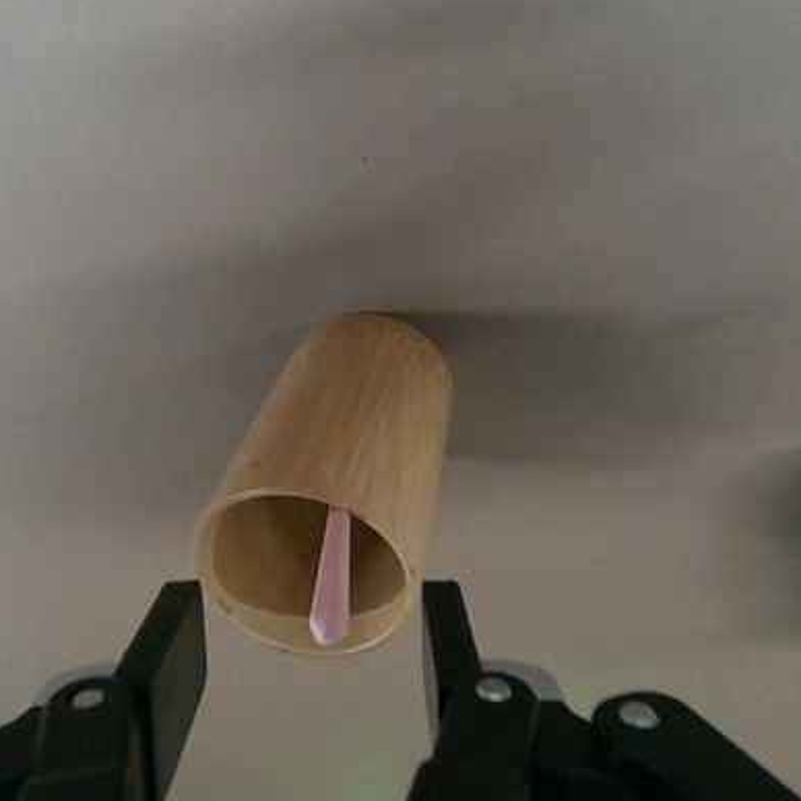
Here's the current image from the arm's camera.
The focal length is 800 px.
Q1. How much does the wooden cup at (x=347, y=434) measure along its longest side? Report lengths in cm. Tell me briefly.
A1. Roughly 14.3 cm.

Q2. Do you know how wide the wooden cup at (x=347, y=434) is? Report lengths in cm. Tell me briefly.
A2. About 7.6 cm, judging by the image.

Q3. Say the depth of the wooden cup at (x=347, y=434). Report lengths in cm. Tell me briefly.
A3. Roughly 29.0 cm.

